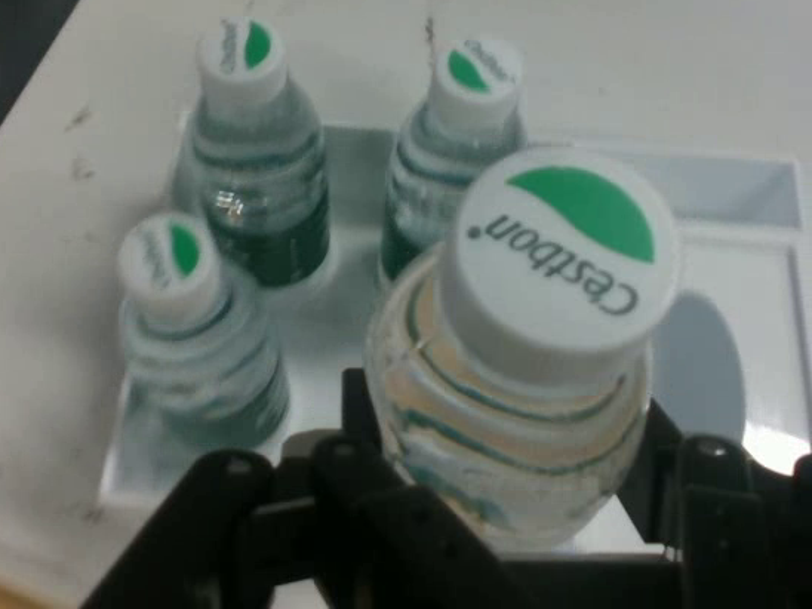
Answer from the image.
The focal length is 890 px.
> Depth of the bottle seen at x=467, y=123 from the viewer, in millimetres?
In this image, the depth of the bottle seen at x=467, y=123 is roughly 323 millimetres.
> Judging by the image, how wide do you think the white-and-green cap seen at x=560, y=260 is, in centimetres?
Side to side, the width of the white-and-green cap seen at x=560, y=260 is about 3.0 centimetres.
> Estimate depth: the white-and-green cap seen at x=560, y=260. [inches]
From the viewpoint of this photo, the white-and-green cap seen at x=560, y=260 is 4.8 inches away.
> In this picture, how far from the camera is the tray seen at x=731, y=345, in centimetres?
Seen from the camera, the tray seen at x=731, y=345 lies at a depth of 38.9 centimetres.
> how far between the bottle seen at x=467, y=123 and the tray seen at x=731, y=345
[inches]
distance from the bottle seen at x=467, y=123 to the tray seen at x=731, y=345 is roughly 6.5 inches
